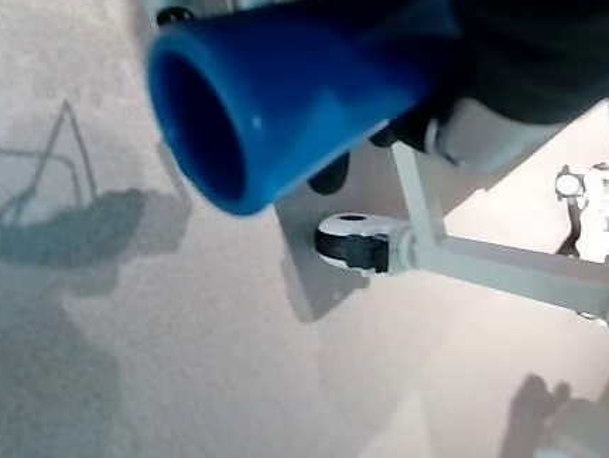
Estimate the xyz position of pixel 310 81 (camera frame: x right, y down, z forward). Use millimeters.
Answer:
(1, -26, 77)

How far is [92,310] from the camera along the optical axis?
19.23 inches

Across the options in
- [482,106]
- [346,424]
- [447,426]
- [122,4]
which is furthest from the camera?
[447,426]

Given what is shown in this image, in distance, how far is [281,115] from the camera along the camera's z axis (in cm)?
7.5

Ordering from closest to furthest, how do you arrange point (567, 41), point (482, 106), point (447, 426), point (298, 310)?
point (567, 41), point (482, 106), point (298, 310), point (447, 426)

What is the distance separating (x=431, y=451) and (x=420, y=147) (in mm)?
841

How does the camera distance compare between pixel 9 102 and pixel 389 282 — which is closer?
pixel 9 102

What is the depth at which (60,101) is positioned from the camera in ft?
1.507

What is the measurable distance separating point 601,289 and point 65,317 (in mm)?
528

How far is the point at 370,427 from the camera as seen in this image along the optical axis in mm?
719

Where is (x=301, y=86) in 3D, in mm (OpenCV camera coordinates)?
(0, -25, 76)

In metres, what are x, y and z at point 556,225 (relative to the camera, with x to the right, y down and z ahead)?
(0.618, -0.010, 1.070)

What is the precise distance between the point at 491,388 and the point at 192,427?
622mm

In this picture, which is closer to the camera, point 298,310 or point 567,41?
point 567,41

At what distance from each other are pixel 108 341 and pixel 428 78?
19.65 inches

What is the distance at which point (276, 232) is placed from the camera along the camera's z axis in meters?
0.601

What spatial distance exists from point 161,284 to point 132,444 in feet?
0.598

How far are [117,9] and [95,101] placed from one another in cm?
10.5

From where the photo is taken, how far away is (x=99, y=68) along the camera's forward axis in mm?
476

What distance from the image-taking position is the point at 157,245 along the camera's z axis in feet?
1.706

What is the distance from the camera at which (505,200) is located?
94.3cm

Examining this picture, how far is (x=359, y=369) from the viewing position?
2.289ft

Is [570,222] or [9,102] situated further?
[570,222]
